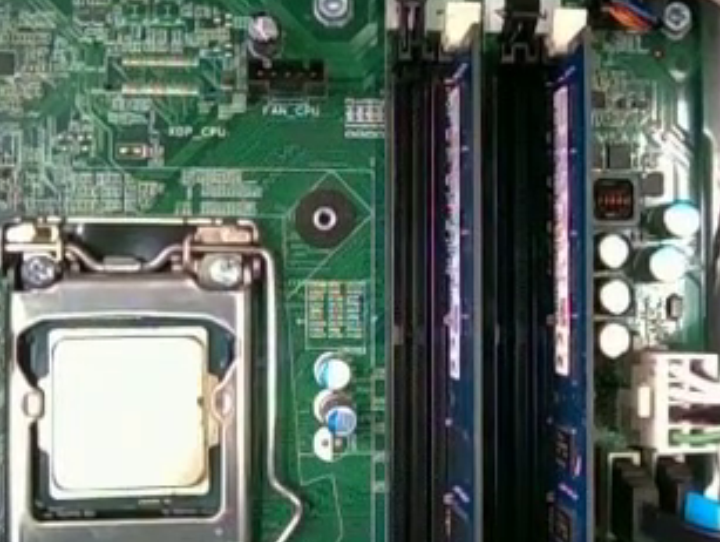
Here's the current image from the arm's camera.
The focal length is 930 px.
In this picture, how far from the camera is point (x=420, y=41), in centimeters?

18.6

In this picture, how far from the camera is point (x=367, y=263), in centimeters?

19.1

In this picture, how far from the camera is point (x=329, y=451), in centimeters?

18.9

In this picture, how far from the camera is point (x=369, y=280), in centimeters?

19.1

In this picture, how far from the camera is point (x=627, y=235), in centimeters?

18.6

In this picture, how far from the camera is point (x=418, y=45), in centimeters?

18.5

